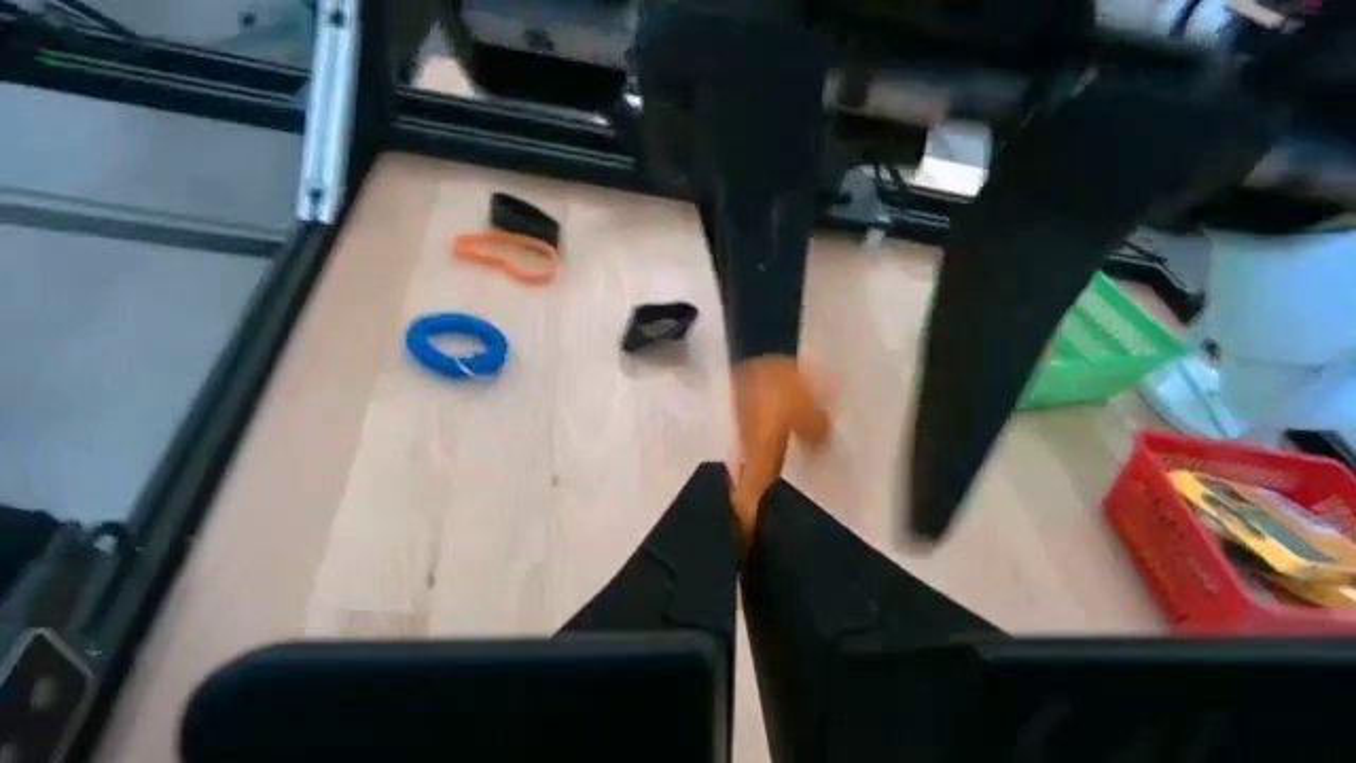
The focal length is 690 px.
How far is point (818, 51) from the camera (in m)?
0.107
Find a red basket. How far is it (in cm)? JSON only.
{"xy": [1208, 600], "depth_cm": 34.4}
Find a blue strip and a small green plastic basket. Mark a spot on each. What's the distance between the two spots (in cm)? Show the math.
Blue strip: pixel (458, 367), depth ≈ 37.5 cm
Small green plastic basket: pixel (1098, 329), depth ≈ 52.4 cm
Offset in the image plane ≈ 44.4 cm
Depth offset = 52.4 − 37.5 = 14.9 cm
Straight-line distance = √(offset in the image plane² + depth offset²) = √(44.4² + 14.9²) = 46.8 cm
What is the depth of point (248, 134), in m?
0.506
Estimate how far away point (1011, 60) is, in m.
0.117
